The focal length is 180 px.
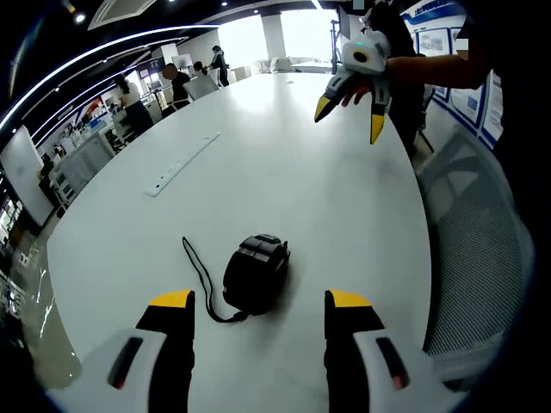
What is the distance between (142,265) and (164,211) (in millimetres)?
125

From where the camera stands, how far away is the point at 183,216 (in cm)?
32.0

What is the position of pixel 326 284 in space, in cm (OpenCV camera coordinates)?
(7.7, 9.8, 21.2)

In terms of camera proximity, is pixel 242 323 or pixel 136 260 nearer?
pixel 242 323

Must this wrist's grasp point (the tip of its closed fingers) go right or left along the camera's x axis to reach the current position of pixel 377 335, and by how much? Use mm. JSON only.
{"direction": "right", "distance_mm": 43}

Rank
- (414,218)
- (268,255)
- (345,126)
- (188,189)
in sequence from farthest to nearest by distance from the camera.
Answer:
1. (345,126)
2. (188,189)
3. (414,218)
4. (268,255)

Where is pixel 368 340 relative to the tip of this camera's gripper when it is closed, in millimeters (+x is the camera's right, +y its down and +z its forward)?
(37, -5, -65)

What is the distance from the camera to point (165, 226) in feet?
1.009

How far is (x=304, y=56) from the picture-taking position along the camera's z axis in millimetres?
3646

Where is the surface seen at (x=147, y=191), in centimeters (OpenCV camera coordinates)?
(-30.5, -4.4, 39.3)

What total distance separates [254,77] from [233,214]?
1680mm

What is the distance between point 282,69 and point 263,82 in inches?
164.41

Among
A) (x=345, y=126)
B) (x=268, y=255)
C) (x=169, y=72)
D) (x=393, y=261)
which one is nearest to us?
(x=268, y=255)

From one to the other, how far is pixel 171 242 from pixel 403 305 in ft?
1.234

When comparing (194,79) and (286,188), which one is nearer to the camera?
(286,188)

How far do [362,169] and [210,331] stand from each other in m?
0.407

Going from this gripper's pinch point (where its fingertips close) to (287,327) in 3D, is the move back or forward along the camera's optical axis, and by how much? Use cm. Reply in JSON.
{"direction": "forward", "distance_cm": 6.8}

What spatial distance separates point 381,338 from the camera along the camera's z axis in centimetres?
4.9

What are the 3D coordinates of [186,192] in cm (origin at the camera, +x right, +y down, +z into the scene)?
(-17.4, -3.6, 36.5)

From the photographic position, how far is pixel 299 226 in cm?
27.7

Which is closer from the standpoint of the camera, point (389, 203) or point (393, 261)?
point (393, 261)

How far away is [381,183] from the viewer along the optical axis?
0.318 meters

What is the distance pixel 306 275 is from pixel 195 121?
0.745m

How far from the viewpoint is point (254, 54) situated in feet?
13.253

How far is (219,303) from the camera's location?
0.692 ft

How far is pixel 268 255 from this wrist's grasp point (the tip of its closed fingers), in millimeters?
52

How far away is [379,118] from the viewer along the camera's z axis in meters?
0.233
